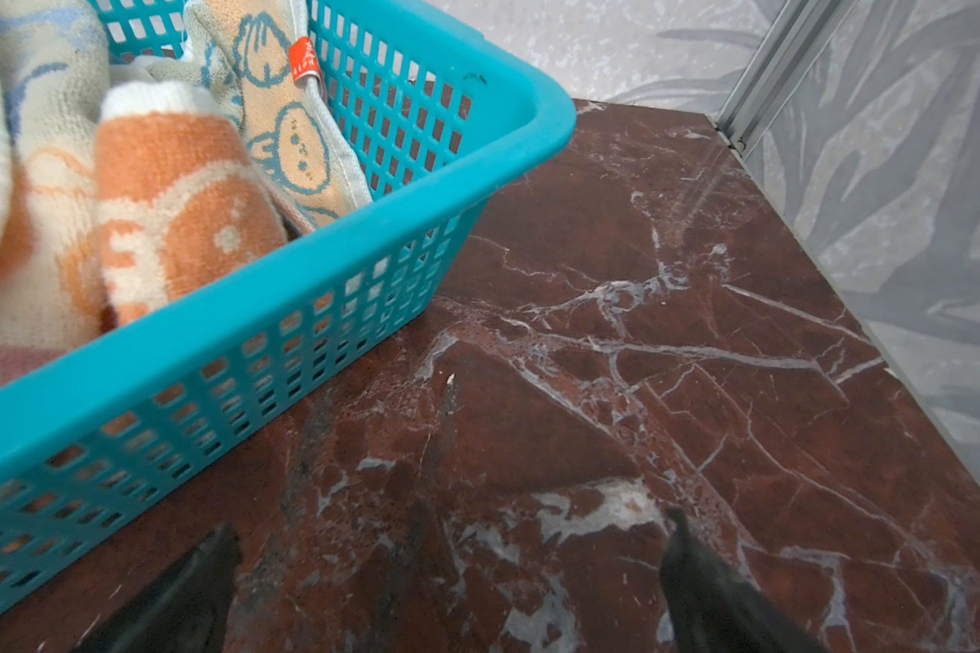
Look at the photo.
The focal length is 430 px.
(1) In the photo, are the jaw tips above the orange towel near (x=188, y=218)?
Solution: No.
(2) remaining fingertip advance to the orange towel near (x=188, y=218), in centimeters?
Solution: The orange towel near (x=188, y=218) is 3.6cm ahead.
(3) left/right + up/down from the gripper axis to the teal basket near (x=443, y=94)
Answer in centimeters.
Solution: The gripper should go 0.3cm right and 8.1cm up.
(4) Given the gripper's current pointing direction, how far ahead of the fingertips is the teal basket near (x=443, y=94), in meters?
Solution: About 0.136m.
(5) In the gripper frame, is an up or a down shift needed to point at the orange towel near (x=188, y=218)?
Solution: Go up.
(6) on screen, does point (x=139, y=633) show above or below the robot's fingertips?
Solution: Point (x=139, y=633) appears below the robot's fingertips in the image.
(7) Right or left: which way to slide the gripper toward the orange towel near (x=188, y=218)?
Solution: I'm going with left.
